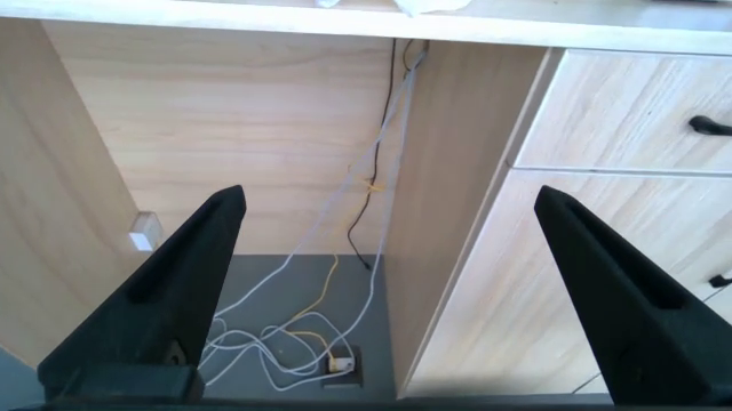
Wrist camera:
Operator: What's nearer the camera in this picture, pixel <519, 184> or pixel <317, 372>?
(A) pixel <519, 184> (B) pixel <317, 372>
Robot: (A)
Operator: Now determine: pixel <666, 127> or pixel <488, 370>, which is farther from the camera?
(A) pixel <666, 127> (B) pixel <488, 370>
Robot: (B)
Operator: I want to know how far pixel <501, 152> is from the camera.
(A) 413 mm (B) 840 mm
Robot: (A)
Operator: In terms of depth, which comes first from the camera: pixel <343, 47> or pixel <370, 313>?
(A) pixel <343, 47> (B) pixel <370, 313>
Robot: (A)
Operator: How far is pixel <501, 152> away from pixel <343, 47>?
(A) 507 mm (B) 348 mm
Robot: (A)
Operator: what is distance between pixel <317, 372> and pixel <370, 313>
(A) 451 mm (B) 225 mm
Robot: (B)
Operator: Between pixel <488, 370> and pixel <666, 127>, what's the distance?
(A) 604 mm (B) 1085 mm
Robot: (A)
